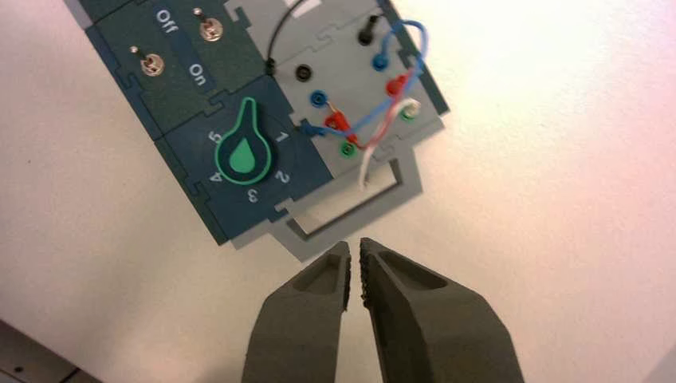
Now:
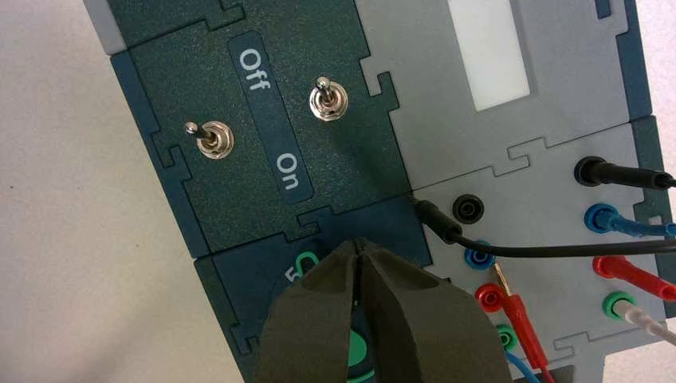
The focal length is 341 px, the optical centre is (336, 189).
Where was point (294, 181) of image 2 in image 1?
[202, 79]
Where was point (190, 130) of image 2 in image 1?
[134, 50]
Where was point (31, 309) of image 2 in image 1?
[54, 251]
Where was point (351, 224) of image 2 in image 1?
[241, 97]
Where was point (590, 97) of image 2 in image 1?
out of view
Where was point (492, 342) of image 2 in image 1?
on the gripper
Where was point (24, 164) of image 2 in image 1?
[35, 143]
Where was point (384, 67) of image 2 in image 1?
[237, 5]
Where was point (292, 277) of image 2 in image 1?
[214, 138]
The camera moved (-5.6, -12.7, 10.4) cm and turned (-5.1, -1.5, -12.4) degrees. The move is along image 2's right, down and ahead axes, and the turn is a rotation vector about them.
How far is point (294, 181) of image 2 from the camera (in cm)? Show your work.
In image 1: (202, 79)
Lens distortion: small
Corrected for the turn = (202, 79) rotated by (5.1, 1.5, 12.4) degrees = (238, 19)
Disparity in y = 19 − 181 = -162 px
Pixels from centre = 19 − 189 = -170 px
Depth = (focal length × move down − pixels from centre × move ahead) ÷ disparity = (341 × (-12.7) − (-170) × 10.4) ÷ (-162) = (-4330.7 − (-1768)) ÷ (-162) = -2562.7 ÷ (-162) = 15.8 cm
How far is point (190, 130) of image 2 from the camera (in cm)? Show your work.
In image 1: (134, 50)
Lens distortion: small
Corrected for the turn = (134, 50) rotated by (5.1, 1.5, 12.4) degrees = (175, -26)
Disparity in y = -26 − 130 = -156 px
Pixels from centre = -26 − 189 = -215 px
Depth = (focal length × move down − pixels from centre × move ahead) ÷ disparity = (341 × (-12.7) − (-215) × 10.4) ÷ (-156) = (-4330.7 − (-2236)) ÷ (-156) = -2094.7 ÷ (-156) = 13.4 cm
